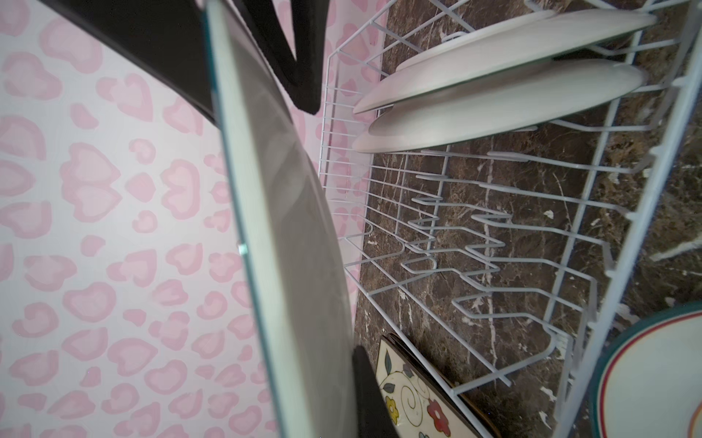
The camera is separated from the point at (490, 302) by 28.2 cm.
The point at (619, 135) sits 18.8 cm from the camera.
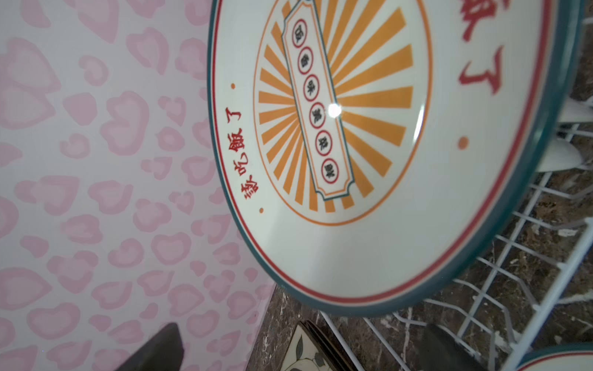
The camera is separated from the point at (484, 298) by 24.7 cm.
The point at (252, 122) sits 18.6 cm from the camera.
